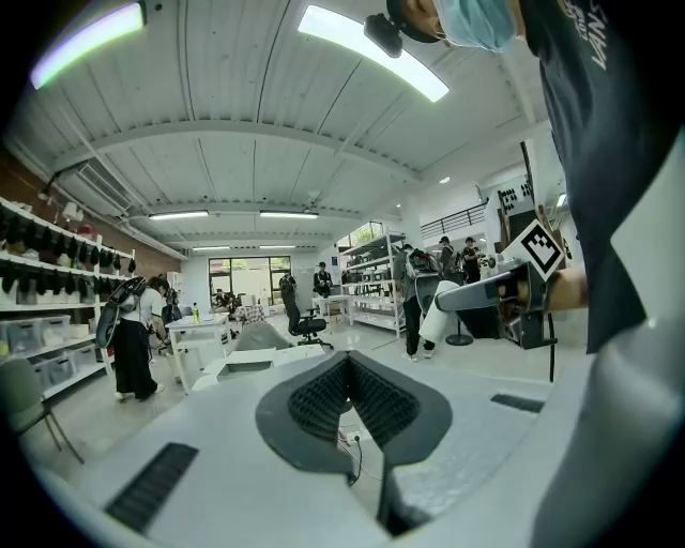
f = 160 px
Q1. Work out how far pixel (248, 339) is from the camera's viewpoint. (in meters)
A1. 1.18

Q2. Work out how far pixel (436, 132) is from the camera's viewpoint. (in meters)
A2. 1.62

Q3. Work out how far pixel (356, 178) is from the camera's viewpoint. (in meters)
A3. 2.74

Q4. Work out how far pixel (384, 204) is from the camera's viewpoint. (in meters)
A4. 3.48

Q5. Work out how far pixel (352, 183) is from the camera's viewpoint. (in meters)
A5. 2.90

